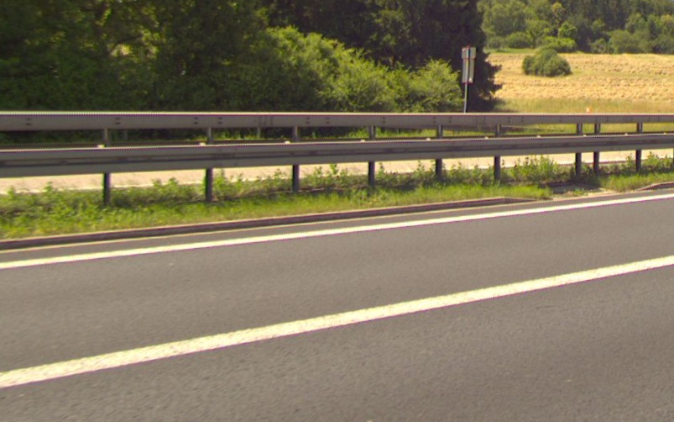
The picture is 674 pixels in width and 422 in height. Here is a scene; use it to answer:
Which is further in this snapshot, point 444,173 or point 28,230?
point 444,173

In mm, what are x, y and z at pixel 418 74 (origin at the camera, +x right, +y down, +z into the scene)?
(5539, -8908, 56676)

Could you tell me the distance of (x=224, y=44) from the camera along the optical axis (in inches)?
1183

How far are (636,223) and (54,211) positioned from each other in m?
7.01

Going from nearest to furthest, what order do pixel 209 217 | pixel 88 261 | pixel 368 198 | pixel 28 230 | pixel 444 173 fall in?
pixel 88 261 < pixel 28 230 < pixel 209 217 < pixel 368 198 < pixel 444 173

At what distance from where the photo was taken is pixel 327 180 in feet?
44.6

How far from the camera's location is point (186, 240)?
32.6ft

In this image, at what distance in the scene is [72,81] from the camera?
27.3 meters

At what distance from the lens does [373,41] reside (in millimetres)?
56606

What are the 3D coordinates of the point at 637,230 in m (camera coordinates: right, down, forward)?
(3.59, 0.27, 9.67)

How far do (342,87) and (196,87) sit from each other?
5167mm

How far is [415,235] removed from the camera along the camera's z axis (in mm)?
9671

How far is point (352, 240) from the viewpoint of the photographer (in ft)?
31.7

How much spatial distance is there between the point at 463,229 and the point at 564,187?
5762 millimetres

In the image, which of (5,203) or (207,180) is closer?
(5,203)

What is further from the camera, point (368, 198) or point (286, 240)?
point (368, 198)

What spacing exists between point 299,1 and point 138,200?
4784 cm

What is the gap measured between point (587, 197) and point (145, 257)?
731 cm

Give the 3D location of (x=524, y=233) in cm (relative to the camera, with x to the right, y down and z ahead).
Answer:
(221, 28, 977)

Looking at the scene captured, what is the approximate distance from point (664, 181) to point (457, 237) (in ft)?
25.0

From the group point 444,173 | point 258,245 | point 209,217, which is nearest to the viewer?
point 258,245

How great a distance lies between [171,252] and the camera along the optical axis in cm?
912

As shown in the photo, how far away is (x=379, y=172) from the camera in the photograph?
1411 centimetres
